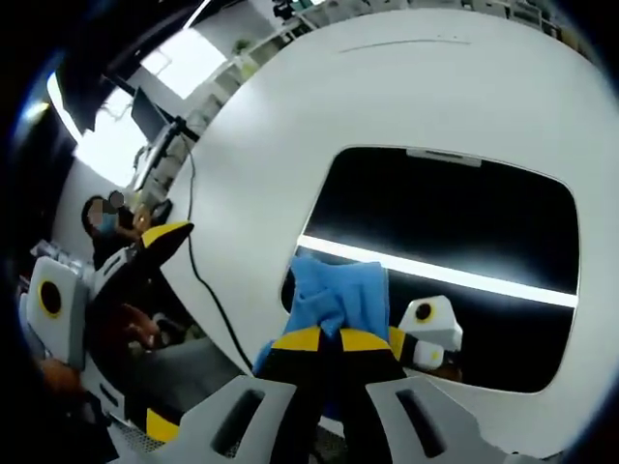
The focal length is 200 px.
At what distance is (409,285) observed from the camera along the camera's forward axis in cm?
12.1

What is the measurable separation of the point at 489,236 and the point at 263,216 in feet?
0.693

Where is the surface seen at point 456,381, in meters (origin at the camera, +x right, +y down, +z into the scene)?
(0.085, 0.091, 0.081)

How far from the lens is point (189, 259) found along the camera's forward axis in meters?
0.273

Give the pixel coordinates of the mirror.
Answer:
(455, 222)

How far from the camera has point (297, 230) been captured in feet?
0.611

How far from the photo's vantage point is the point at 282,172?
0.748 ft

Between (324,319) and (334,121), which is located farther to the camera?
(334,121)

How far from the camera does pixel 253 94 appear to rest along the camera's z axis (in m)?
0.444

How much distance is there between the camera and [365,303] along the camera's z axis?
4.48 inches

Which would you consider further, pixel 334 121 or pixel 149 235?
pixel 334 121

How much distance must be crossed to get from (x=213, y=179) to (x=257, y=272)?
0.777 feet

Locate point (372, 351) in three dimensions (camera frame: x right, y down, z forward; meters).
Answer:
(0.025, 0.053, 0.081)

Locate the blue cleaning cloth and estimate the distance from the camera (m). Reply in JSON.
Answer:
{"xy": [338, 295], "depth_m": 0.116}

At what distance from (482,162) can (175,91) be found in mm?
5103

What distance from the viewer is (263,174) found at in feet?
0.810

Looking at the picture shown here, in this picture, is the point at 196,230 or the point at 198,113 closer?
the point at 196,230

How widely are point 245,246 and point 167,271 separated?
23.8cm

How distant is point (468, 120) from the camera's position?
0.137m
